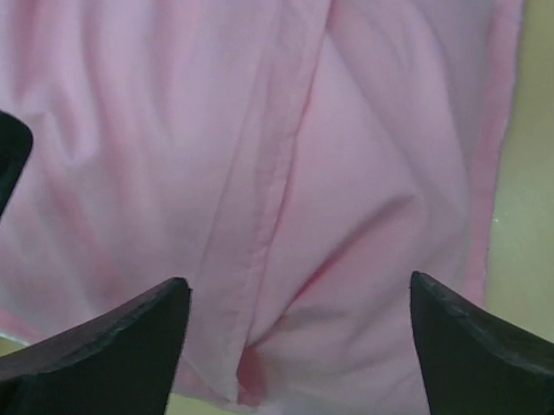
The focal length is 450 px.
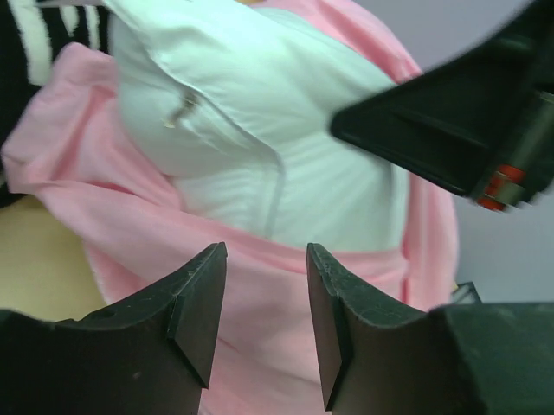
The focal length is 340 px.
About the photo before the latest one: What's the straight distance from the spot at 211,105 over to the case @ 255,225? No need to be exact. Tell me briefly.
The distance is about 7 cm.
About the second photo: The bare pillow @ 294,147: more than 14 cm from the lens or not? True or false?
true
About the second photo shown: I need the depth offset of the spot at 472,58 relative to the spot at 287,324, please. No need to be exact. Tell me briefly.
Just about -5 cm.
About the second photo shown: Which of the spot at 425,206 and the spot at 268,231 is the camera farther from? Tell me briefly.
I'd go with the spot at 425,206.
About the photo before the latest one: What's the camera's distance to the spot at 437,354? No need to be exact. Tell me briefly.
About 11 cm.
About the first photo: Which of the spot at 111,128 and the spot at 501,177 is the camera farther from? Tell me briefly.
Probably the spot at 501,177.
